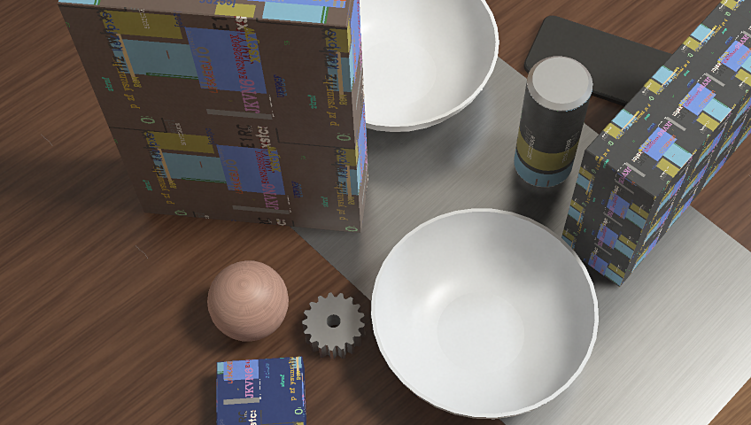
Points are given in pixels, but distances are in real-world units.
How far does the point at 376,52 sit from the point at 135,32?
359 mm

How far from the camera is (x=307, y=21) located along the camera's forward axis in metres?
0.77

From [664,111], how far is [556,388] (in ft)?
0.76

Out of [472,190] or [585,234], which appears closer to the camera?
[585,234]

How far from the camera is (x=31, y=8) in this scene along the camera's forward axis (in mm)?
1157

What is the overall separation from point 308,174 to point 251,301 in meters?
0.11

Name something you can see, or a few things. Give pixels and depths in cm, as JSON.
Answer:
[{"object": "ball", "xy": [248, 300], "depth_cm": 93.5}]

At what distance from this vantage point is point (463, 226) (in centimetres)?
98.9

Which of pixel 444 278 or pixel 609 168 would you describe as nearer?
pixel 609 168

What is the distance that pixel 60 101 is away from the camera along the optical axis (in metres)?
1.10

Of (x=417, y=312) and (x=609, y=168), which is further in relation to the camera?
(x=417, y=312)

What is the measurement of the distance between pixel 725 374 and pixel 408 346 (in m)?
0.26

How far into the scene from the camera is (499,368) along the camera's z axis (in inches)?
38.03

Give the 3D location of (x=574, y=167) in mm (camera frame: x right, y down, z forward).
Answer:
(180, -41, 1059)

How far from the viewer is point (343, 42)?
783mm

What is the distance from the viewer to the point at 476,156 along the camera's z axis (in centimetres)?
106.7

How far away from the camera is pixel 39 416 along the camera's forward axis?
96.0 centimetres

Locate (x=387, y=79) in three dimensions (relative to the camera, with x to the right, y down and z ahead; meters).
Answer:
(0.011, -0.126, 1.103)
